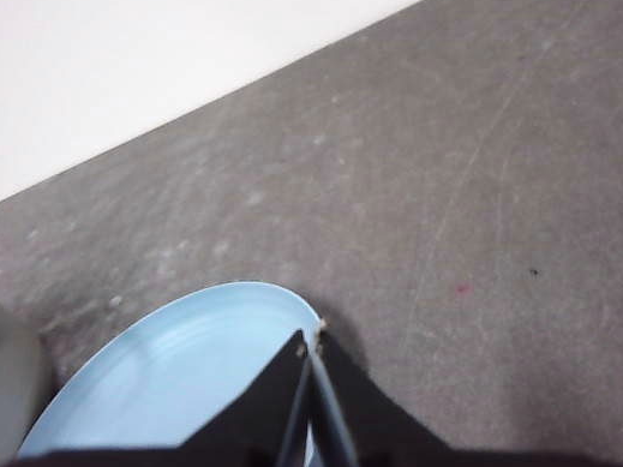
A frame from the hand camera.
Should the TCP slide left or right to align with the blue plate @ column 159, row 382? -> left
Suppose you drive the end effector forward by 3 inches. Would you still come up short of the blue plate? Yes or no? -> yes
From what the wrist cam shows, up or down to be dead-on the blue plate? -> down
